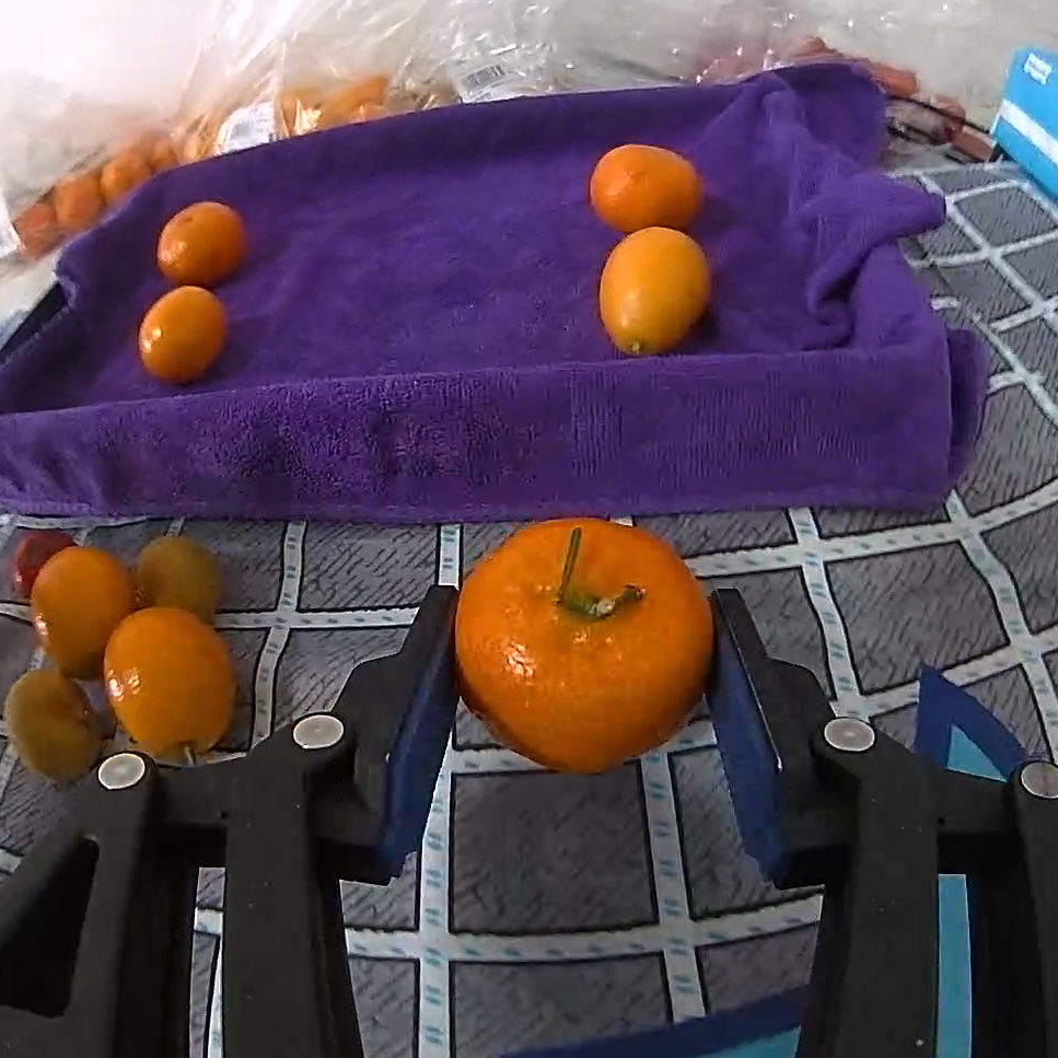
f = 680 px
The horizontal direction the purple towel located at (392, 334) must move in the image to reach the large orange mandarin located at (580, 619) is right.
toward the large orange mandarin, the camera-relative depth direction for the purple towel located at (392, 334): closer
The vertical direction in the picture that takes the large orange mandarin to the purple towel located at (392, 334) is up.
